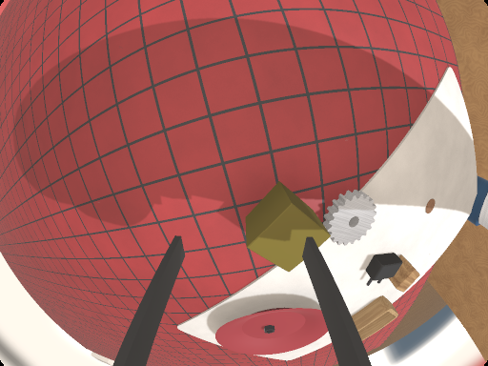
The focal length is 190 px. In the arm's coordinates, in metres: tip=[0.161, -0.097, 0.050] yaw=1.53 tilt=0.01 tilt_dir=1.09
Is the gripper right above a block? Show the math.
Block: pixel (282, 228)
Where the gripper would land: (243, 205)
Offset right in the image: about 0.022 m
Offset up in the image: about 0.004 m
Image right, in the arm's axes = (cos(yaw), sin(yaw)) = (cos(1.53), sin(1.53)) = (0.041, 0.999)
Image up, in the arm's axes = (-sin(yaw), cos(yaw)) = (-0.999, 0.041)
Move = offset right * image right + offset up * image up = 0.022 * (0.041, 0.999) + 0.004 * (-0.999, 0.041) = (-0.003, 0.022) m
Target = tip + move = (0.161, -0.097) + (-0.003, 0.022) = (0.158, -0.075) m
Length of the move = sqrt((-0.003)^2 + 0.022^2) = 0.022 m
Lined up (within 0.02 m)? 0.022 >= 0.02, so no
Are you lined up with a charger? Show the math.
Charger: pixel (383, 267)
Where the gripper would land: (243, 205)
Offset right in the image: about 0.143 m
Offset up in the image: about -0.064 m
Image right, in the arm's axes = (cos(yaw), sin(yaw)) = (cos(1.53), sin(1.53)) = (0.041, 0.999)
Image up, in the arm's axes = (-sin(yaw), cos(yaw)) = (-0.999, 0.041)
Move = offset right * image right + offset up * image up = 0.143 * (0.041, 0.999) + (-0.064) * (-0.999, 0.041) = (0.070, 0.140) m
Target = tip + move = (0.161, -0.097) + (0.070, 0.140) = (0.231, 0.043) m
Length of the move = sqrt(0.070^2 + 0.140^2) = 0.157 m
Lined up (within 0.02 m)? 0.157 >= 0.02, so no
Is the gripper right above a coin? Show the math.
Coin: pixel (430, 206)
Where the gripper would land: (243, 205)
Offset right in the image: about 0.218 m
Offset up in the image: about -0.008 m
Image right, in the arm's axes = (cos(yaw), sin(yaw)) = (cos(1.53), sin(1.53)) = (0.041, 0.999)
Image up, in the arm's axes = (-sin(yaw), cos(yaw)) = (-0.999, 0.041)
Move = offset right * image right + offset up * image up = 0.218 * (0.041, 0.999) + (-0.008) * (-0.999, 0.041) = (0.017, 0.217) m
Target = tip + move = (0.161, -0.097) + (0.017, 0.217) = (0.178, 0.120) m
Length of the move = sqrt(0.017^2 + 0.217^2) = 0.218 m
Lined up (within 0.02 m)? 0.218 >= 0.02, so no
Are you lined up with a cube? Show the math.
Cube: pixel (404, 275)
Where the gripper would land: (243, 205)
Offset right in the image: about 0.189 m
Offset up in the image: about -0.085 m
Image right, in the arm's axes = (cos(yaw), sin(yaw)) = (cos(1.53), sin(1.53)) = (0.041, 0.999)
Image up, in the arm's axes = (-sin(yaw), cos(yaw)) = (-0.999, 0.041)
Move = offset right * image right + offset up * image up = 0.189 * (0.041, 0.999) + (-0.085) * (-0.999, 0.041) = (0.093, 0.185) m
Target = tip + move = (0.161, -0.097) + (0.093, 0.185) = (0.254, 0.088) m
Length of the move = sqrt(0.093^2 + 0.185^2) = 0.207 m
Lined up (within 0.02 m)? 0.207 >= 0.02, so no
